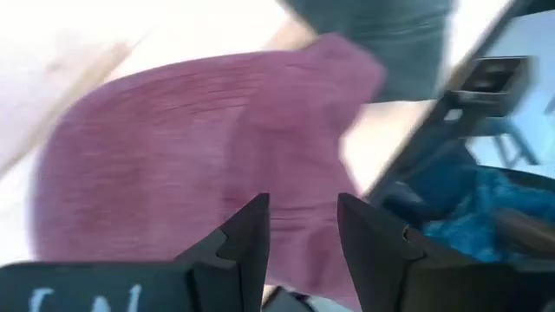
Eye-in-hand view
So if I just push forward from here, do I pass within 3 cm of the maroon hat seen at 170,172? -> No
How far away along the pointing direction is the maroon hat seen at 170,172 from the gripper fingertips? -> 5.9 cm ahead.
